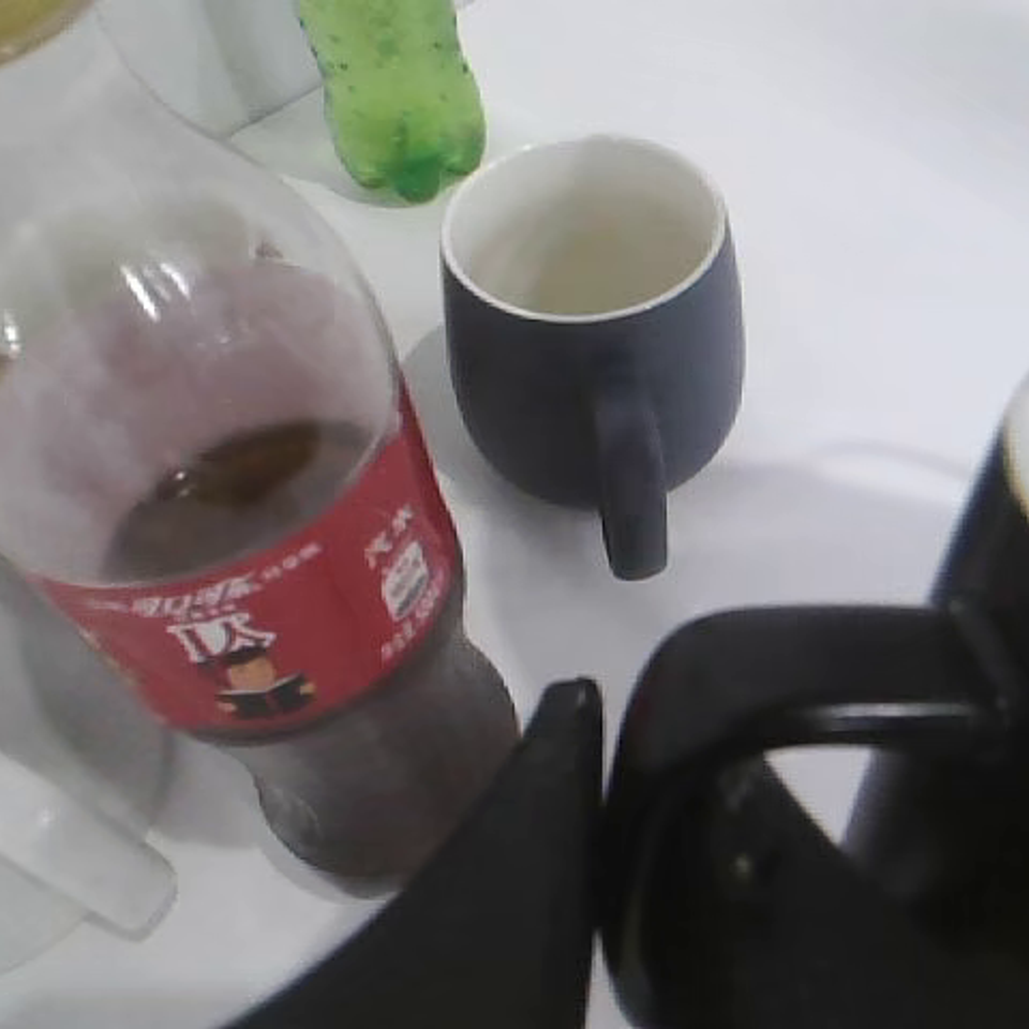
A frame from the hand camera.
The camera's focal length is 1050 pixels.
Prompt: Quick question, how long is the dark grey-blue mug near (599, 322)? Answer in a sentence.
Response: I'd say 12.4 cm.

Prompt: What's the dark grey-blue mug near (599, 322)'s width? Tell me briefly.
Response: Around 8.3 cm, I'd say.

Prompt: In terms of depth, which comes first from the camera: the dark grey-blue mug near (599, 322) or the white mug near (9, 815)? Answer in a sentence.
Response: It's the white mug.

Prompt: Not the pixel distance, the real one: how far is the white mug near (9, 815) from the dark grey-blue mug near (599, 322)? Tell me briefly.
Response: Somewhere around 16.2 cm.

